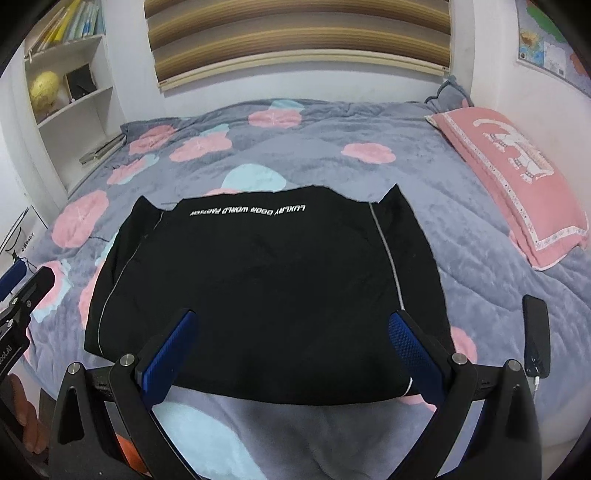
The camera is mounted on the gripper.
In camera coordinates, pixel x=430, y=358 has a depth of 7 centimeters.
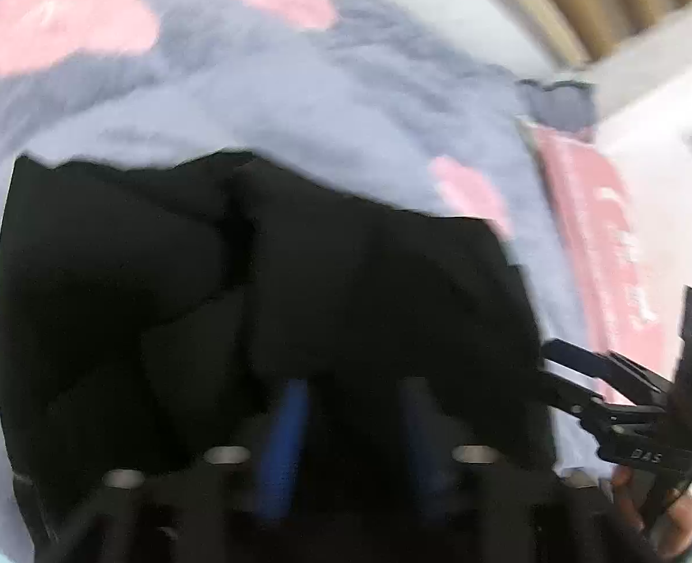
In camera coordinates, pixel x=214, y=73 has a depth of 26 centimeters.
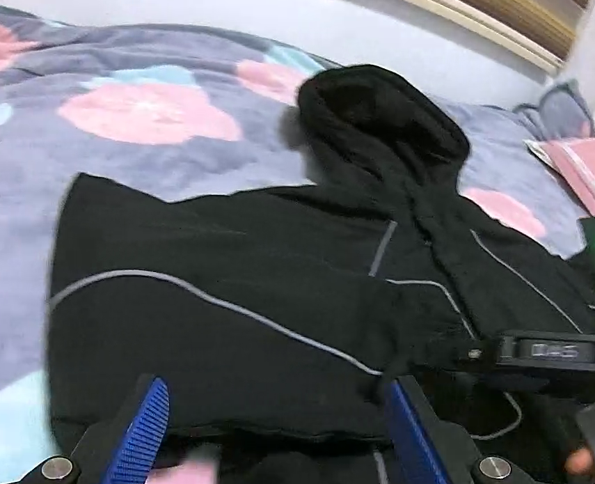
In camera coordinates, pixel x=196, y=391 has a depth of 19 centimeters.
